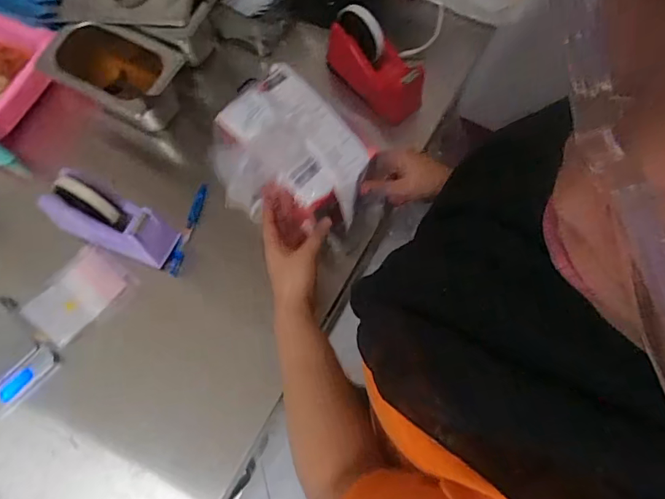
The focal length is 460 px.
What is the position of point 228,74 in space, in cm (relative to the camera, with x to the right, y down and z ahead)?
(-17.4, -29.2, 77.8)

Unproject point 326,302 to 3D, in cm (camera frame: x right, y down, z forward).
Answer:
(-0.9, 8.5, 74.2)

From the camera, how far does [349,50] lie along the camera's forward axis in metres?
0.656

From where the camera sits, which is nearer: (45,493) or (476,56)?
(45,493)

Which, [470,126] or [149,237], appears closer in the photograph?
[149,237]

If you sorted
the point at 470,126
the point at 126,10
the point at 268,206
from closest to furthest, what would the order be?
the point at 268,206, the point at 126,10, the point at 470,126

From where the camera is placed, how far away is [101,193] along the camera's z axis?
0.570 m

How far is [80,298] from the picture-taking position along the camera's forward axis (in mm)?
601

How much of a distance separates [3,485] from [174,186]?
0.509 m

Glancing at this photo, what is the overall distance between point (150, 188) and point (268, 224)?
0.379 m

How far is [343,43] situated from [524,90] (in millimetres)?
751

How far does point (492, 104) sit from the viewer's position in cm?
123.2

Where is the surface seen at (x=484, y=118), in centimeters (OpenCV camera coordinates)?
(41.4, -35.4, 126.5)

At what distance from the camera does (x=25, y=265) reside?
882 mm

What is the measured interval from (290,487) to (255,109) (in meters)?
1.050

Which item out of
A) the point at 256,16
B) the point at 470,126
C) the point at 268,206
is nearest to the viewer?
the point at 268,206

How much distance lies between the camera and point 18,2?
29.20 inches

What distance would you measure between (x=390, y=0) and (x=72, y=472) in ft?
2.725

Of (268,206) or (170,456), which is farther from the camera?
(170,456)

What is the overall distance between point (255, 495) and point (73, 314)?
864mm

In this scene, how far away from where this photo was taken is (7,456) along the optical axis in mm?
562

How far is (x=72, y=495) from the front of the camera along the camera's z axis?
0.596 metres

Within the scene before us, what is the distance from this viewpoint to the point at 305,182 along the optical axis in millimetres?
532
